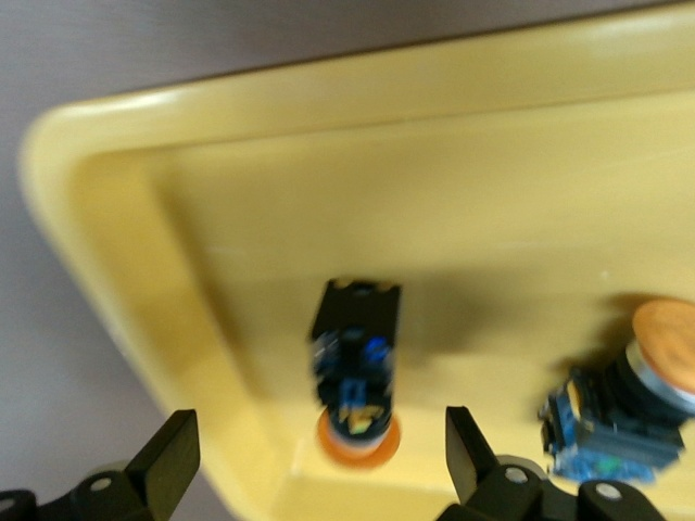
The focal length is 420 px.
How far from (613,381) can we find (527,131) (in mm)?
95

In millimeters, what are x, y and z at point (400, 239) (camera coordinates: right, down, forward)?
(18, -8, 150)

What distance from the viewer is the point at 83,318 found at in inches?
8.19

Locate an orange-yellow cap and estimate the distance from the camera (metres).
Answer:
[356, 454], 0.174 metres

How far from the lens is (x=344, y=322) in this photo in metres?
0.149

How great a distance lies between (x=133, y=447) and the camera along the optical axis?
0.280 meters

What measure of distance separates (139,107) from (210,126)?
1.9cm

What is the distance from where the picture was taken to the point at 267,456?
248 mm

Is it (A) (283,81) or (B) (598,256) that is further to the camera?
(B) (598,256)

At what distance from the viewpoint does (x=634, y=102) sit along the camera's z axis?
0.366ft

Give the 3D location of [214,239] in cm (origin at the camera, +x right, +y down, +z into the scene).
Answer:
(-5.3, -0.9, 16.5)

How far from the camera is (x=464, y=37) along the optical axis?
0.361ft

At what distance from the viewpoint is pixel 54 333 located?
22.0 cm

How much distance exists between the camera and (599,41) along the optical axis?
0.090 m

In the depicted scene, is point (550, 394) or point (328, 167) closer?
point (328, 167)

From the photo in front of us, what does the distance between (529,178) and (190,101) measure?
0.101 m

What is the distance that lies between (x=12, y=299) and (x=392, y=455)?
0.201m

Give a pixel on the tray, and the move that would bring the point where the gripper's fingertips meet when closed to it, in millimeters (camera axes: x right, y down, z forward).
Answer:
(218, 195), offset (-37, -84, -11)

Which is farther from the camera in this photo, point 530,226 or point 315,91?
point 530,226
